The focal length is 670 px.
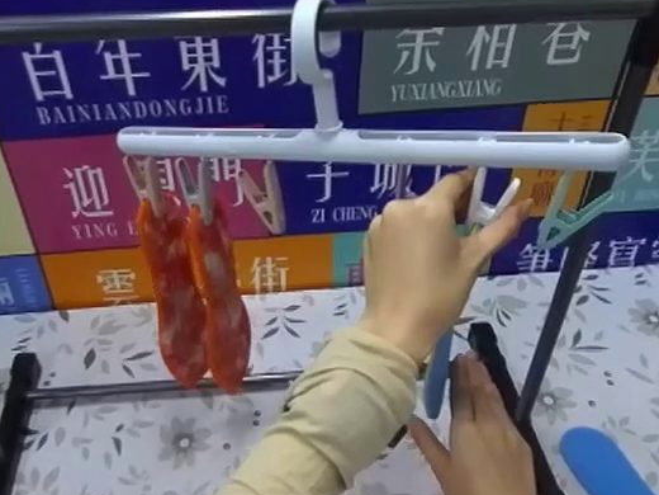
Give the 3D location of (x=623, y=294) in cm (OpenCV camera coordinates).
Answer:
(40.9, 6.8, 96.8)

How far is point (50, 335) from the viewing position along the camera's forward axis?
87.6 centimetres

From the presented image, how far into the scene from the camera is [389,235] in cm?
42.6

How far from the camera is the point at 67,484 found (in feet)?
2.284

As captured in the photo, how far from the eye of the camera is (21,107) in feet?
2.428

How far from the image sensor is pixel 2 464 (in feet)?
2.237

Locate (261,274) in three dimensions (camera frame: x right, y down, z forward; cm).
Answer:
(-9.8, 3.9, 93.5)

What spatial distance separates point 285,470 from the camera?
375mm

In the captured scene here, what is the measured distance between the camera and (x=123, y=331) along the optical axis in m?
0.886

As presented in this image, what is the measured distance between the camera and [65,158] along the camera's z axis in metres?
0.793

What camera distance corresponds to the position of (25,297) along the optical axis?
2.983 feet
